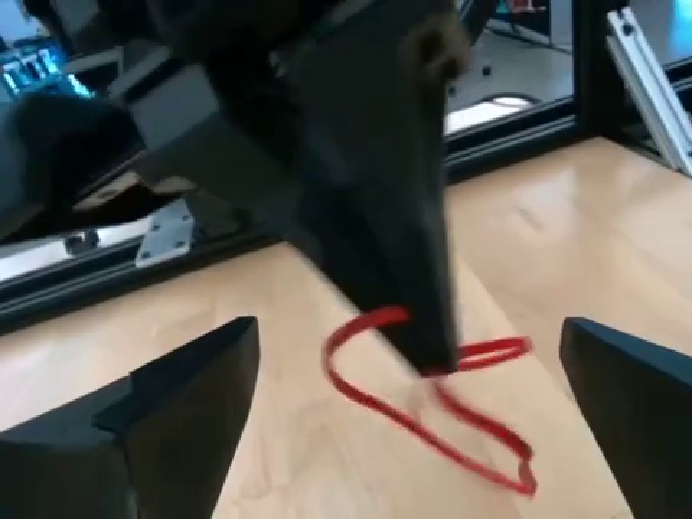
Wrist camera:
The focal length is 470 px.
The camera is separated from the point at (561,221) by 0.34 m.
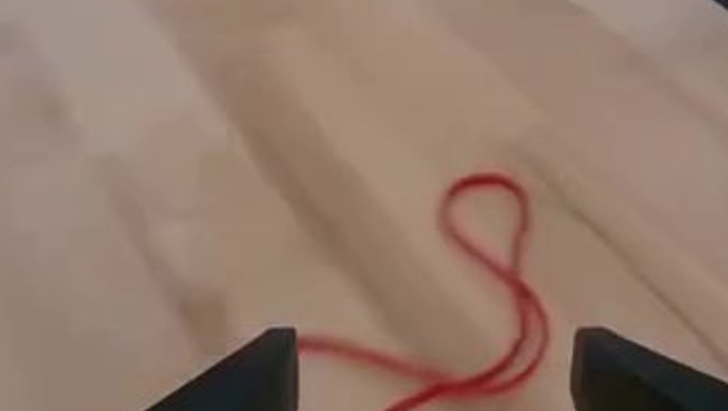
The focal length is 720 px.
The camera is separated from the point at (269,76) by 0.27 m.
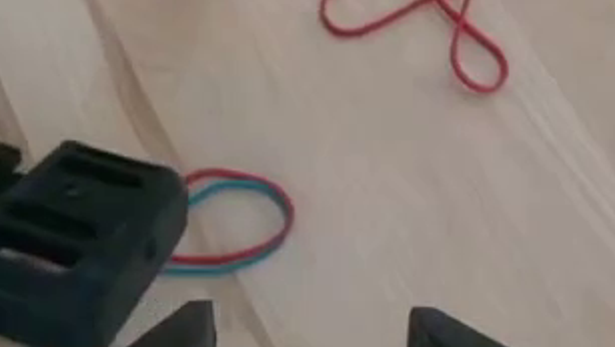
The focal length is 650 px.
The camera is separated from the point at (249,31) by 0.25 m.
